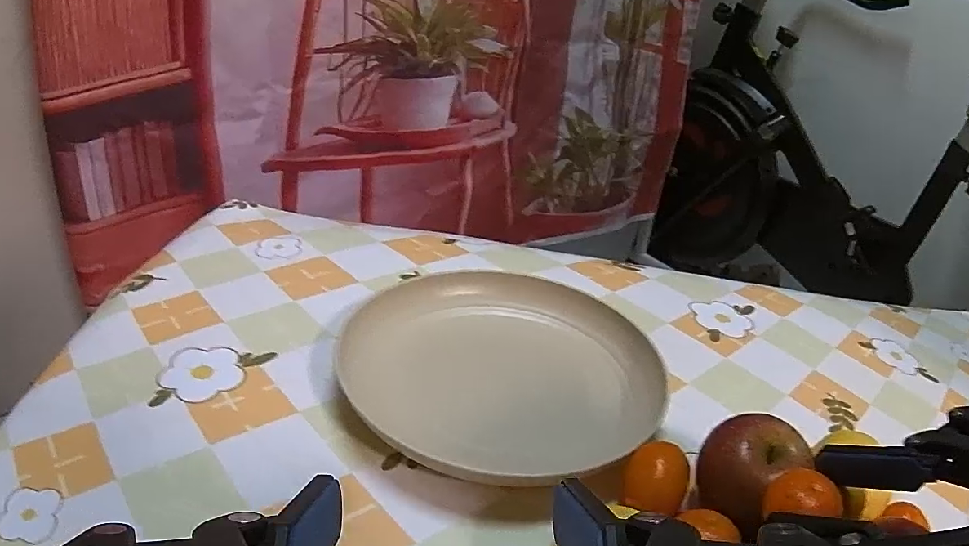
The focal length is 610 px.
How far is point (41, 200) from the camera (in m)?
0.834
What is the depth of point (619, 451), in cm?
31.1
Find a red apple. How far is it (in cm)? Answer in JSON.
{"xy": [748, 448], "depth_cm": 26.4}
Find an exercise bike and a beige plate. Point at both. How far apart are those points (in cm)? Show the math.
Exercise bike: at (726, 200), depth ~ 133.9 cm
Beige plate: at (495, 378), depth ~ 37.5 cm
Difference across the image ~ 74.7 cm
Depth difference = 133.9 - 37.5 = 96.4 cm
Straight-line distance = sqrt(difference across the image**2 + depth difference**2) = sqrt(74.7**2 + 96.4**2) = 122.0 cm
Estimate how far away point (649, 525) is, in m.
0.106
